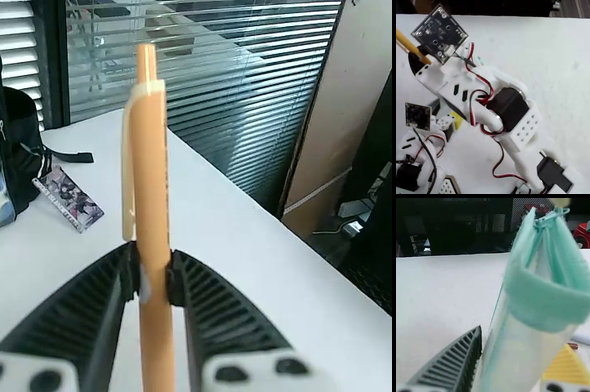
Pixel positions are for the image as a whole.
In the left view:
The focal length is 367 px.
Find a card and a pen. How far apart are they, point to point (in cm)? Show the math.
Card: at (67, 200), depth ≈ 51.9 cm
Pen: at (148, 163), depth ≈ 12.5 cm
Gap in the image plane ≈ 13.8 cm
Depth gap = 51.9 - 12.5 = 39.4 cm
Total distance = sqrt(gap in the image plane^2 + depth gap^2) = sqrt(13.8^2 + 39.4^2) = 41.7 cm
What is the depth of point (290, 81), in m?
1.011
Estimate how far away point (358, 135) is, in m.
1.231
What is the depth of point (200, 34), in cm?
76.4
